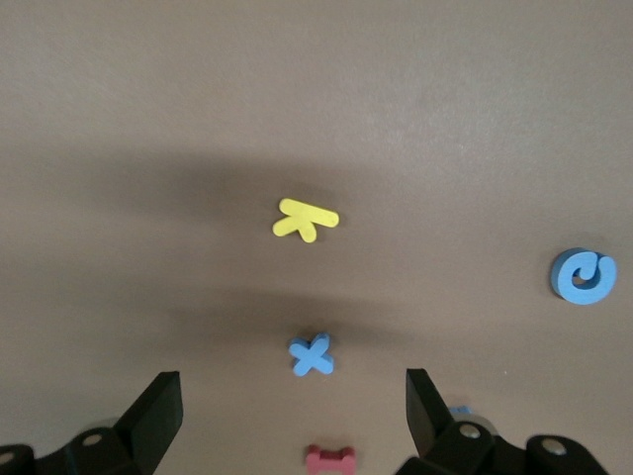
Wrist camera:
On the wrist cam picture, the blue curl seen at [583, 276] is away from where the fingers aim, vertically, by 1.3 inches up.
To be in line with the blue curl seen at [583, 276], the fingertips should slide 6.3 inches right.
The approach depth from the fingertips to the blue curl seen at [583, 276] is about 2.1 inches.
